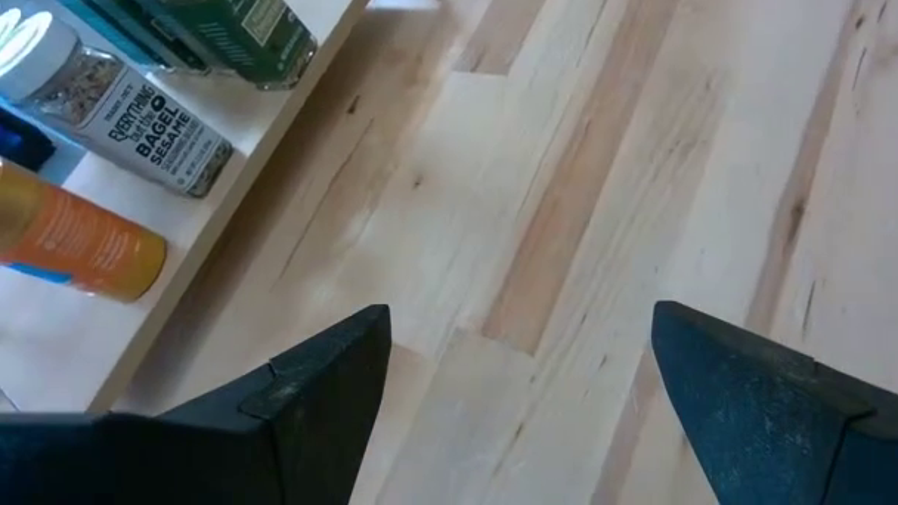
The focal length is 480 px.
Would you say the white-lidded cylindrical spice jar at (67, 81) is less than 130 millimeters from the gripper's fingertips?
no
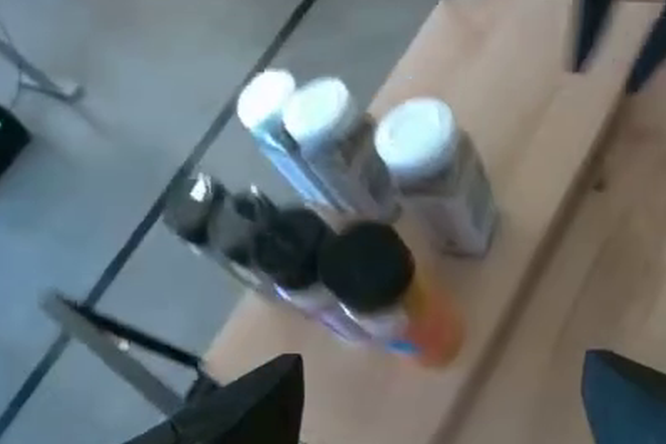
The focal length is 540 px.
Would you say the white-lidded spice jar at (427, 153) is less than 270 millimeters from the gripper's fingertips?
yes
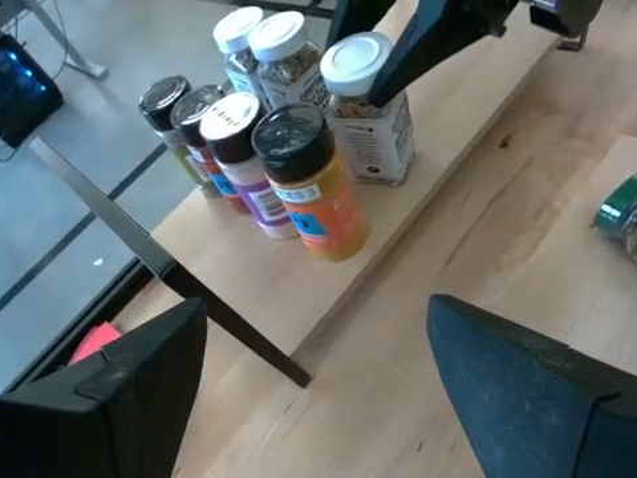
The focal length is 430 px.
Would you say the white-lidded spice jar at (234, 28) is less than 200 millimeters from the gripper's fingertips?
no
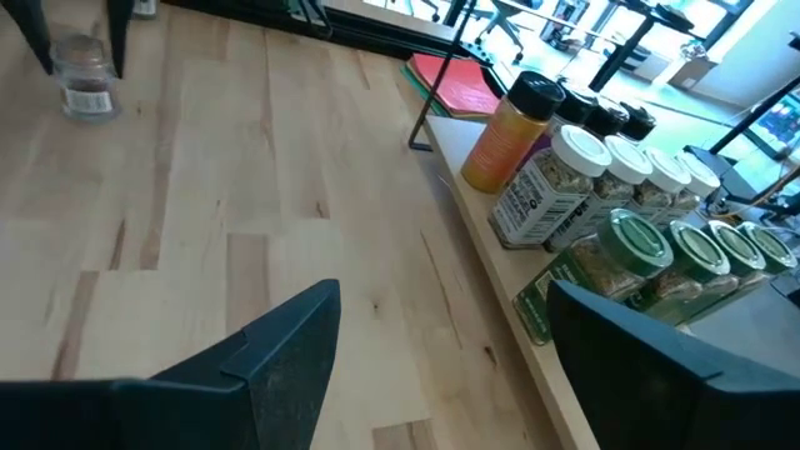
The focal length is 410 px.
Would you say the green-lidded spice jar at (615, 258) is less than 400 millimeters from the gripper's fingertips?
yes
